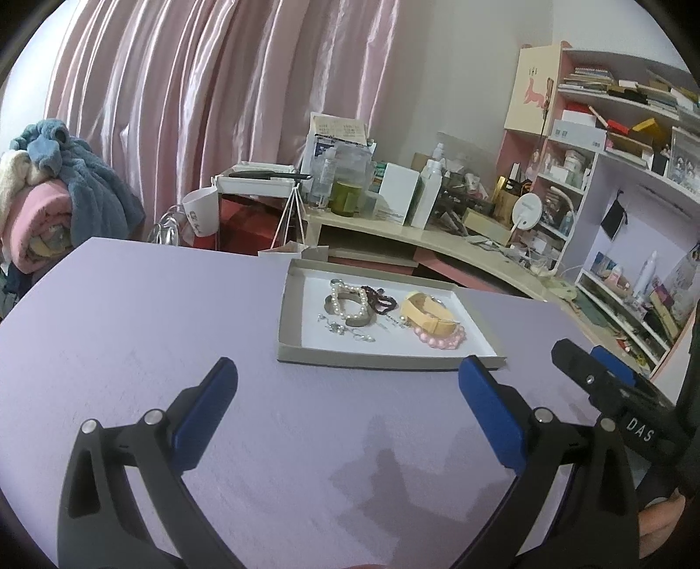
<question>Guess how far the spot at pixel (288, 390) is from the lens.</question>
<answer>24.0 cm</answer>
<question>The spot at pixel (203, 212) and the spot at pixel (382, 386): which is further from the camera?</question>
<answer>the spot at pixel (203, 212)</answer>
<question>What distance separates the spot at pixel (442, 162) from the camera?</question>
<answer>101.7 cm</answer>
